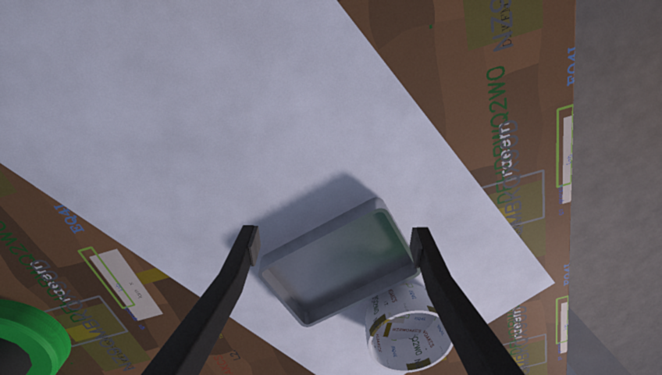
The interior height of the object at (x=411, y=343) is 3.0 centimeters.
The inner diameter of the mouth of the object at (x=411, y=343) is 6.8 centimeters.
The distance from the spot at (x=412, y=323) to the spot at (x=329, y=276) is 9.5 centimeters.
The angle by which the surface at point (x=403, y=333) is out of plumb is 90°.
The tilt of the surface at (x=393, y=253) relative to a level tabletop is 0°.
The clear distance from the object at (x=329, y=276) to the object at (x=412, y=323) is 0.9 centimeters.
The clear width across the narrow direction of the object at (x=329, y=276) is 6.8 centimeters.
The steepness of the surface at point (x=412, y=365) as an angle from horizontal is 89°.
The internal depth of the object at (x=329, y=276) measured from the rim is 1.4 centimeters.
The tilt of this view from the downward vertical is 26°.
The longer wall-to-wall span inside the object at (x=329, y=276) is 10.7 centimeters.
